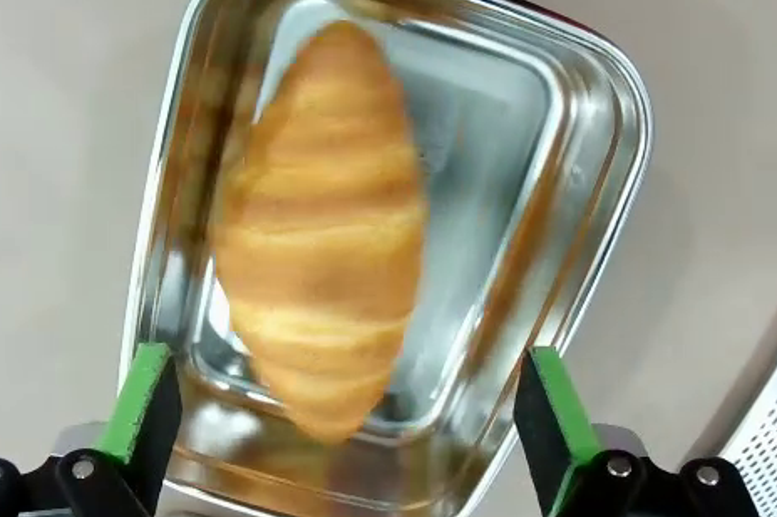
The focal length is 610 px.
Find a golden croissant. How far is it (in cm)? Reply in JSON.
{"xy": [319, 236], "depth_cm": 17.0}
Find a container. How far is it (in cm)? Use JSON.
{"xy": [530, 112], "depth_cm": 19.7}
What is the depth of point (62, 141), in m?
0.216
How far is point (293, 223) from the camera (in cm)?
17.1
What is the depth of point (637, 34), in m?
0.192
